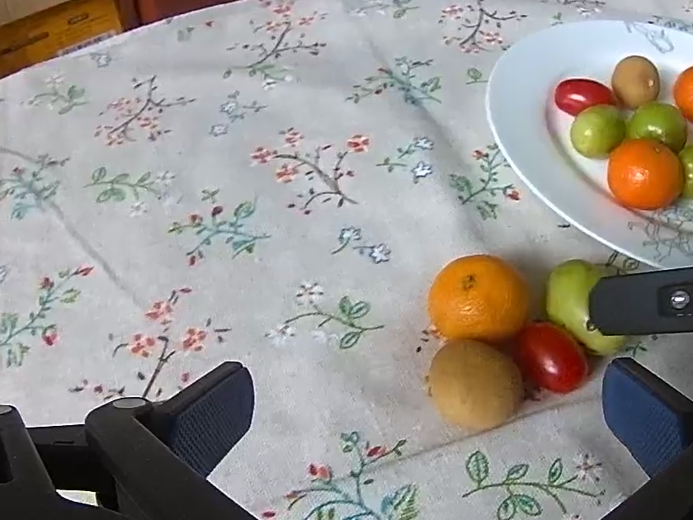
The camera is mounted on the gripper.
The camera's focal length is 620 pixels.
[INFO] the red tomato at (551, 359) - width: 27 millimetres.
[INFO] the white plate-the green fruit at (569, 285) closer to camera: The green fruit.
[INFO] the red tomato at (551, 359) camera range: 196 millimetres.
